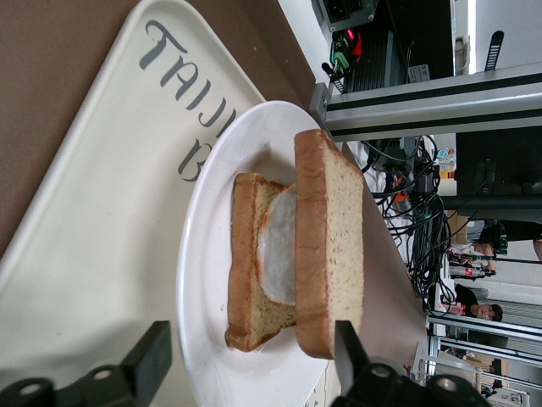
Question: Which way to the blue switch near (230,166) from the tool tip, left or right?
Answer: no blue switch in this image

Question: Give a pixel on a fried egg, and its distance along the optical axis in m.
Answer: (278,247), 0.217 m

